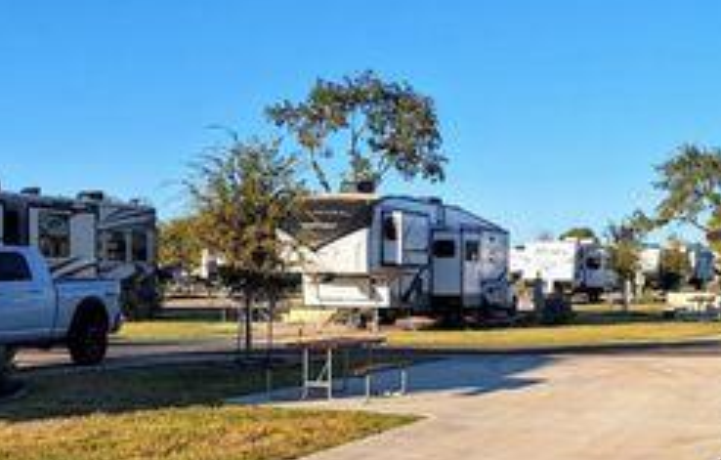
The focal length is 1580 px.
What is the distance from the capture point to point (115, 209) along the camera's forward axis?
3774 centimetres

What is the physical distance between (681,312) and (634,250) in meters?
24.0

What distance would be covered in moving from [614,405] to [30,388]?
6.95m

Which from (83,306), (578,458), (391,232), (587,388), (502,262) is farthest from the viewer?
(502,262)

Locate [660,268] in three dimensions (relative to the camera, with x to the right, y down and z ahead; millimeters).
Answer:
(13899, 1715, 75729)

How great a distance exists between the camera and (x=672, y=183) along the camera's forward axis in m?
72.2

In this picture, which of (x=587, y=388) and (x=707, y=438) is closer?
(x=707, y=438)

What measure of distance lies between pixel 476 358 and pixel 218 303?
98.6ft

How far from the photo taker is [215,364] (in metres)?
23.5

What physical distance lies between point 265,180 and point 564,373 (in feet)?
15.9

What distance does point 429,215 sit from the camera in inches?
1452

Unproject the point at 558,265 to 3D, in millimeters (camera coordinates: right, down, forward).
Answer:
(7629, 1331, 62818)

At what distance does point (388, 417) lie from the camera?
16070 mm

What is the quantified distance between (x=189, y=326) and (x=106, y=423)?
23336 mm

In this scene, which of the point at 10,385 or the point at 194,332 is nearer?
the point at 10,385

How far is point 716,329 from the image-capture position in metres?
39.1

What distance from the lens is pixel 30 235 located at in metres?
32.1

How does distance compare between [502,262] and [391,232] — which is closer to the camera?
[391,232]

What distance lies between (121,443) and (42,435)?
970mm

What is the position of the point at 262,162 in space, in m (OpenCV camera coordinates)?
(-1.38, -0.94, 22.25)

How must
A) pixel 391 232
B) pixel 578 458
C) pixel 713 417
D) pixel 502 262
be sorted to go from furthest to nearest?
pixel 502 262 → pixel 391 232 → pixel 713 417 → pixel 578 458

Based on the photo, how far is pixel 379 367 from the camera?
22.9 metres

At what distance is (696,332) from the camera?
120 ft
